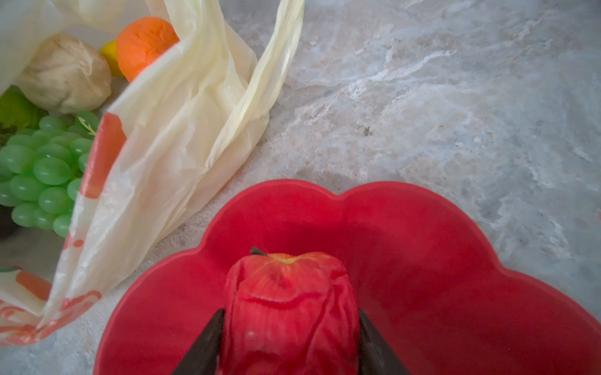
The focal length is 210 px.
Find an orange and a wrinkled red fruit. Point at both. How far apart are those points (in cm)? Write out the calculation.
Orange: pixel (149, 37), depth ≈ 18.4 cm
Wrinkled red fruit: pixel (291, 326), depth ≈ 6.9 cm
Gap in the image plane ≈ 21.2 cm
Depth gap = 18.4 - 6.9 = 11.5 cm
Distance = sqrt(gap in the image plane^2 + depth gap^2) = sqrt(21.2^2 + 11.5^2) = 24.1 cm
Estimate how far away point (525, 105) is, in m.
0.191
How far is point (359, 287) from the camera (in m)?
0.149
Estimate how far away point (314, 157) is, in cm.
19.5
